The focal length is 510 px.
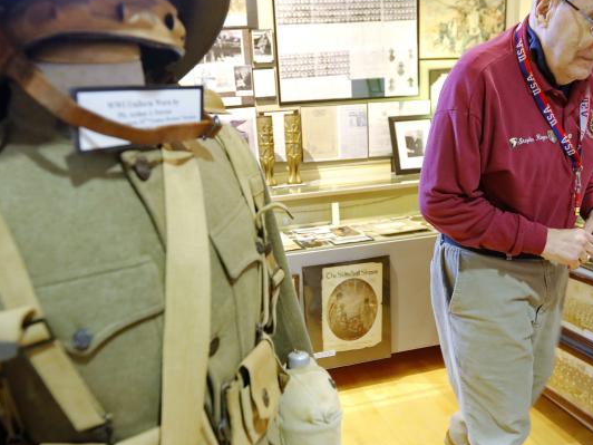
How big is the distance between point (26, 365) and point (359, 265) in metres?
2.15

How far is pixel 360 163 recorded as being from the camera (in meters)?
3.13

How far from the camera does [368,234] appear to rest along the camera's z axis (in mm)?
2819

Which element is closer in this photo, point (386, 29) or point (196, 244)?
point (196, 244)

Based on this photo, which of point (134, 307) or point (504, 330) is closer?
point (134, 307)

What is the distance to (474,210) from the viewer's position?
148 cm

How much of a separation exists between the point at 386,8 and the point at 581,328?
1962mm

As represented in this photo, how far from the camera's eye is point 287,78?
2897 mm

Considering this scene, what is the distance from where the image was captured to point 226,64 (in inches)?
111

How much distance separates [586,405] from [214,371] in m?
2.10

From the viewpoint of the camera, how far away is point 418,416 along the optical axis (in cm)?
259

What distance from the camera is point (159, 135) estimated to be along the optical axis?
710 mm

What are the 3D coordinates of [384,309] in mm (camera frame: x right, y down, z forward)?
(472, 476, 2784)

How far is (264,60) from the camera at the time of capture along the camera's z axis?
286cm

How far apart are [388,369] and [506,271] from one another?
1643 millimetres

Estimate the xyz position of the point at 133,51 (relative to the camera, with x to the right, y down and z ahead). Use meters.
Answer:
(-0.23, -0.24, 0.73)

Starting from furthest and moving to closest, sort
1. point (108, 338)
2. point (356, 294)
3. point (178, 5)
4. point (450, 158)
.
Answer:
point (356, 294) > point (450, 158) > point (178, 5) > point (108, 338)

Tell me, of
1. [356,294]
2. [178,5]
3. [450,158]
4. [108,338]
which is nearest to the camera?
[108,338]

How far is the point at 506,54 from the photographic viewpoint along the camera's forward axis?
1492 millimetres

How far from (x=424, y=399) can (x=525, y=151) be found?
5.59ft

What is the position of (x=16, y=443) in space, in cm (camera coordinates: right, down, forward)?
(-37, 29, 66)

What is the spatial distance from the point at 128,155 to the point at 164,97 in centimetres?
10

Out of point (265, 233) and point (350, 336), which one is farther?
point (350, 336)
